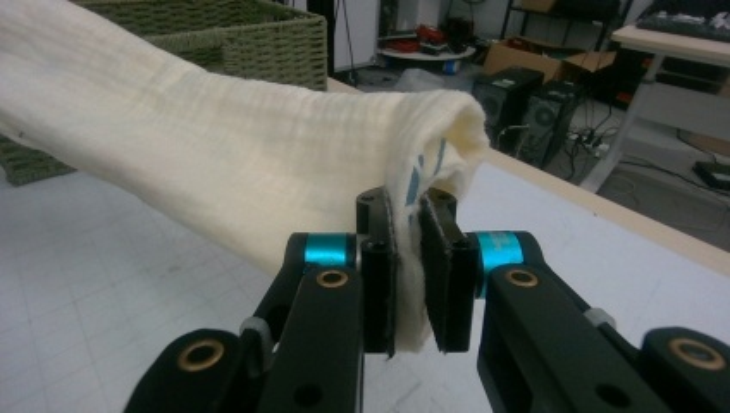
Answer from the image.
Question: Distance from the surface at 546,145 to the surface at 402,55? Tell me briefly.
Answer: Somewhere around 152.5 cm.

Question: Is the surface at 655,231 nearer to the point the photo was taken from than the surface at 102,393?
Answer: no

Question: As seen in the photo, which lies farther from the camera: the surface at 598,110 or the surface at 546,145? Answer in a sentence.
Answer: That would be the surface at 598,110.

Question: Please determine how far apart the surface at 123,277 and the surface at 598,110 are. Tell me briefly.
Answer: About 275.1 cm apart.

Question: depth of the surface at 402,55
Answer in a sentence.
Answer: It's roughly 279.2 cm from the lens.

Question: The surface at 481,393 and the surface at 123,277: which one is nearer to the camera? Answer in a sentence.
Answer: It's the surface at 481,393.

